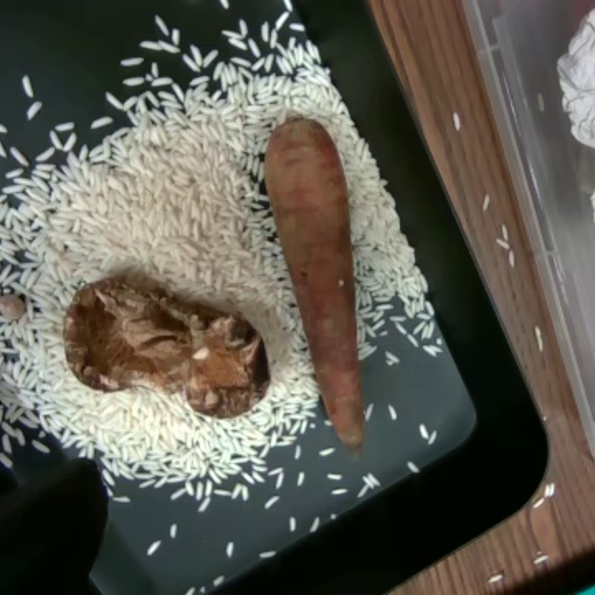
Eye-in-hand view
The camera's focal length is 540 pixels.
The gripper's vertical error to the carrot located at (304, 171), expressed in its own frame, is 0.033 m up.
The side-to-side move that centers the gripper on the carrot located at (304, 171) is 0.018 m to the left.
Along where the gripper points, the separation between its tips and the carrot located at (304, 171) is 0.103 m.
